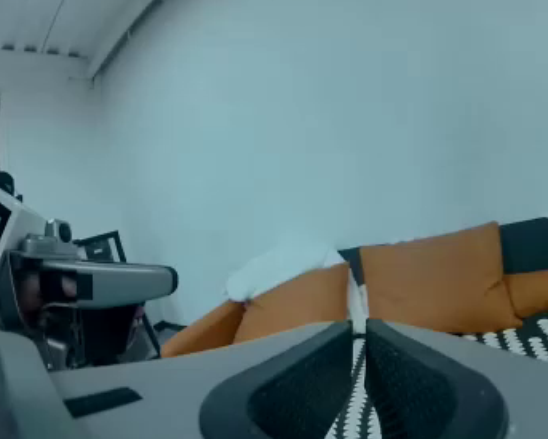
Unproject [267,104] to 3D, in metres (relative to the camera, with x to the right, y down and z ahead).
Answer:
(-0.054, -0.559, 1.144)

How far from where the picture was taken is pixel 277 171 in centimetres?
118.8

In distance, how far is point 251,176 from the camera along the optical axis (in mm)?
1283

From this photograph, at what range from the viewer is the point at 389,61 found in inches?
30.72

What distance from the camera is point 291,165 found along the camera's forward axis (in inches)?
44.66

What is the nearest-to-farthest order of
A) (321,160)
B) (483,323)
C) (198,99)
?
1. (483,323)
2. (321,160)
3. (198,99)

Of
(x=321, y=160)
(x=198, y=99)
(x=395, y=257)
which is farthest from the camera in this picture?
(x=198, y=99)

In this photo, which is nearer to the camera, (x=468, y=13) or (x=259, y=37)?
(x=468, y=13)

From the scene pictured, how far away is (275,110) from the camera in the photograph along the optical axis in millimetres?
1126

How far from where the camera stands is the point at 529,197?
56.4 centimetres

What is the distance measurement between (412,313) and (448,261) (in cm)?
21.5

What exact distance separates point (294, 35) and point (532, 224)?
1.341 m

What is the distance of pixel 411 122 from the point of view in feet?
2.581

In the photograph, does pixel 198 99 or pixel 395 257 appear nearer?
pixel 395 257

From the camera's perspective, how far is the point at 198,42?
1346 mm

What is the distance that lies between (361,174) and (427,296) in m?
0.552

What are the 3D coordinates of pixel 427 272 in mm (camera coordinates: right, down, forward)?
(498, 189, 688)

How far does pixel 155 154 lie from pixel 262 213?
41.11 inches

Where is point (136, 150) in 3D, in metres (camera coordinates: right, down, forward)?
(-1.144, -0.527, 1.955)

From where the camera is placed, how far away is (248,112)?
1.219 meters

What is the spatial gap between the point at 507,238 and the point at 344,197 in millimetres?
698

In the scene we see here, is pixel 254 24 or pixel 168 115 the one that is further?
pixel 168 115

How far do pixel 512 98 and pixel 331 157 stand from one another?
31.04 inches
